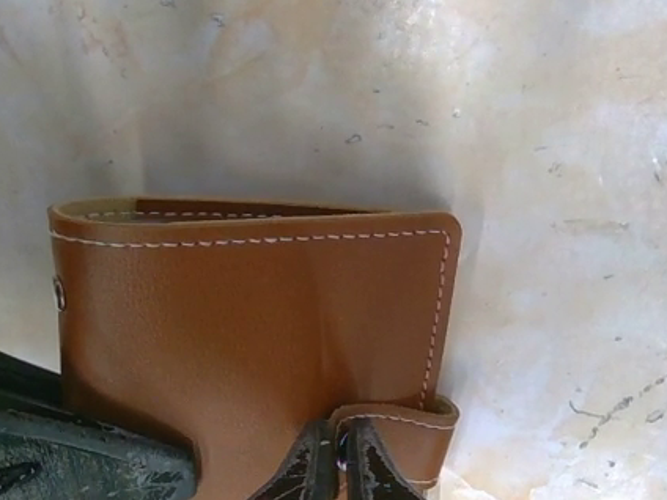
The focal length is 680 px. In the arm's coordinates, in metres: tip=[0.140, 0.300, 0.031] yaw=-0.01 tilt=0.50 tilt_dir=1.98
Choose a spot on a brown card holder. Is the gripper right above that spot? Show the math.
Brown card holder: pixel (255, 310)
Spot straight below the gripper: (361, 389)
Gap right in the image ≈ -0.015 m
Gap up in the image ≈ 0.031 m
Image right, in the arm's axes = (cos(yaw), sin(yaw)) = (cos(-0.01), sin(-0.01)) = (1.000, -0.010)
Image up, in the arm's axes = (-sin(yaw), cos(yaw)) = (0.010, 1.000)
Move = gap right × image right + gap up × image up = -0.015 × (1.000, -0.010) + 0.031 × (0.010, 1.000) = (-0.015, 0.031) m
New position = tip + move = (0.140, 0.300) + (-0.015, 0.031) = (0.125, 0.331) m
Distance to move = √((-0.015)² + 0.031²) = 0.034 m
Lined up (within 0.02 m)? 0.034 ≥ 0.02, so no
